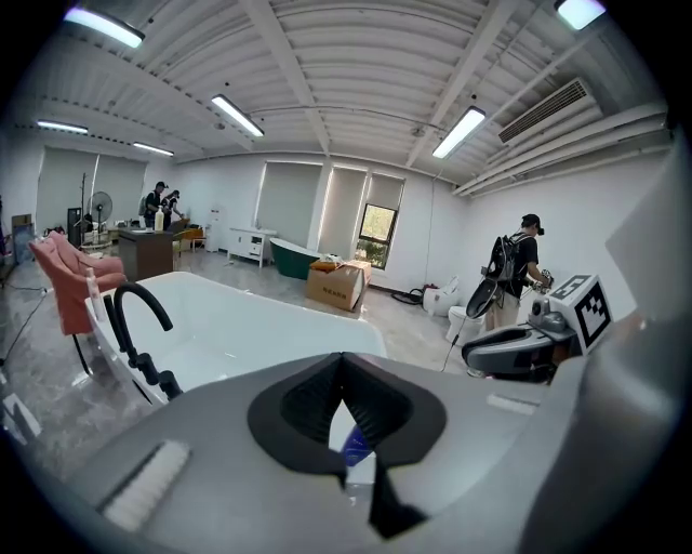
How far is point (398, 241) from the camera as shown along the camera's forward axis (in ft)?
11.74

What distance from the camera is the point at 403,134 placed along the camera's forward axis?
218.2 centimetres

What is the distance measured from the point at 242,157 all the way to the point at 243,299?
4628 mm

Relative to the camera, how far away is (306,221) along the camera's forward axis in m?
3.74

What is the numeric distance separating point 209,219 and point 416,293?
222.09 inches

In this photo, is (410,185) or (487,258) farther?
(410,185)

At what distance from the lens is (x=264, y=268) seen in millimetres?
3508

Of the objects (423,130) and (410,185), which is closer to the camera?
(423,130)

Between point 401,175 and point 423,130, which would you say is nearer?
point 423,130

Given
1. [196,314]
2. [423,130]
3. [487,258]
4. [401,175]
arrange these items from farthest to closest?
[401,175] > [487,258] > [423,130] > [196,314]

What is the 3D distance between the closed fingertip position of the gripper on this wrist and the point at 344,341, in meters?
0.83

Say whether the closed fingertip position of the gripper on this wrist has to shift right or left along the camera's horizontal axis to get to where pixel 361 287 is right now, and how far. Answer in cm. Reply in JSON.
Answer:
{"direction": "right", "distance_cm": 25.9}

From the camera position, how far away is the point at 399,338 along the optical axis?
1.91 m

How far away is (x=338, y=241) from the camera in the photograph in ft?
12.61

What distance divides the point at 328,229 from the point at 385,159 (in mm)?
2023

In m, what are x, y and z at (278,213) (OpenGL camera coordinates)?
(-1.583, 1.505, -3.765)

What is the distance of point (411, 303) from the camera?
10.703 ft

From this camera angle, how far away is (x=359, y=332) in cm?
86.8

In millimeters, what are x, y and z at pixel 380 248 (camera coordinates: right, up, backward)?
(898, 618, -3794)

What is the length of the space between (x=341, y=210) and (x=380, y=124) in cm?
197.2

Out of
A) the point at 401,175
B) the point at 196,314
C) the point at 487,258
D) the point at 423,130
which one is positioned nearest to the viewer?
the point at 196,314

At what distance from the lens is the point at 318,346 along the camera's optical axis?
904 mm

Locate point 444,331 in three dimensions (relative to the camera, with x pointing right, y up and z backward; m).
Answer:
(1.633, -0.915, -2.269)

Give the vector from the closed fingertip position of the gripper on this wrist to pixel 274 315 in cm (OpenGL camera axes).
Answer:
(-41.8, -19.5, -81.4)

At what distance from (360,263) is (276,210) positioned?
272.0cm

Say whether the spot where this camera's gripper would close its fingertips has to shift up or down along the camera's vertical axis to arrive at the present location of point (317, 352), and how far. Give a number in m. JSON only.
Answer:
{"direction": "down", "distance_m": 0.411}

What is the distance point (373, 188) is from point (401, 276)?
2159mm
